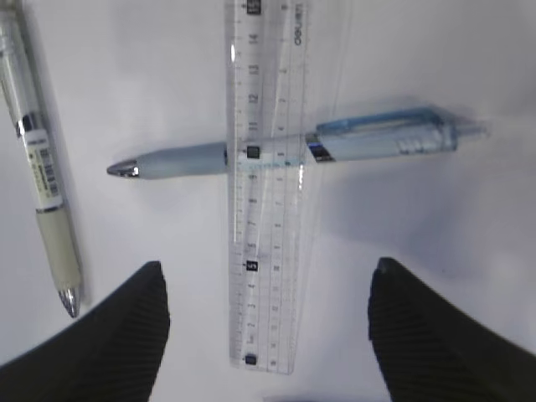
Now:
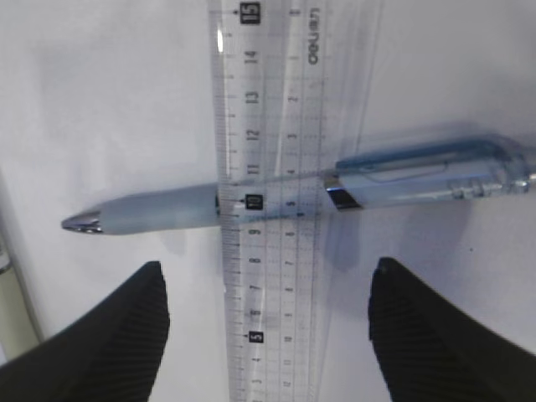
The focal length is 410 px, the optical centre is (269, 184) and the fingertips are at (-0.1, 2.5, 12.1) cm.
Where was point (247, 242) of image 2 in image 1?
[247, 185]
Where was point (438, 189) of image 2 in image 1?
[391, 147]
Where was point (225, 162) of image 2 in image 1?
[233, 120]
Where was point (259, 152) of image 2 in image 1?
[257, 112]
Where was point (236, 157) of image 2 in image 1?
[241, 116]
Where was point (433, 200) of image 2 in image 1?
[387, 155]
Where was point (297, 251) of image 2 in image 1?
[285, 193]
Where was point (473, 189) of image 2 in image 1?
[416, 147]
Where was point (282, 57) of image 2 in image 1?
[275, 39]
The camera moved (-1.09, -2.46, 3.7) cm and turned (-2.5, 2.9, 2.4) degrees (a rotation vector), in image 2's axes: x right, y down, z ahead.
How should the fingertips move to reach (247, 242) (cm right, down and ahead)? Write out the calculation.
Same point in image 1: (247, 185)
Lens distortion: small
With the camera's turn undone = (247, 185) rotated by (2.5, -2.9, -2.4) degrees = (226, 168)
Parallax in y = 168 - 242 = -74 px
Pixels from centre = 168 - 184 = -16 px
Depth = (focal length * move down - pixels from centre * move ahead) / parallax = (410 * (-2.46) - (-16) * 3.7) / (-74) = (-1008.6 - (-59.2)) / (-74) = -949.4 / (-74) = 12.8 cm
Right of the camera = (x - centre x) * depth / focal length = (247 - 269) * 12.8 / 410 = -0.7 cm
Down from the camera = (y - centre y) * depth / focal length = (242 - 184) * 12.8 / 410 = 1.8 cm
From the fingertips = (right, down, depth) - fingertips = (-0.7, 1.8, 12.8) - (-0.1, 2.5, 12.1) = (-0.6, -0.7, 0.7) cm
If I closed now, would that point be between the fingertips? maybe
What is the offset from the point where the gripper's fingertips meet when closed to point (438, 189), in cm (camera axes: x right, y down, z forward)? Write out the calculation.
Same point in image 1: (391, 147)
Lens distortion: small
With the camera's turn undone = (391, 147) rotated by (2.5, -2.9, -2.4) degrees = (367, 125)
Parallax in x = 367 - 438 = -71 px
Pixels from centre = 367 - 269 = 98 px
Depth = (focal length * move right - pixels from centre * move ahead) / parallax = (410 * (-1.09) - 98 * 3.7) / (-71) = (-446.9 - 362.6) / (-71) = -809.5 / (-71) = 11.4 cm
Right of the camera = (x - centre x) * depth / focal length = (438 - 269) * 11.4 / 410 = 4.7 cm
Down from the camera = (y - centre y) * depth / focal length = (189 - 184) * 11.4 / 410 = 0.1 cm
From the fingertips = (right, down, depth) - fingertips = (4.7, 0.1, 11.4) - (-0.1, 2.5, 12.1) = (4.8, -2.4, -0.7) cm
If I closed now, would that point be between the fingertips? no
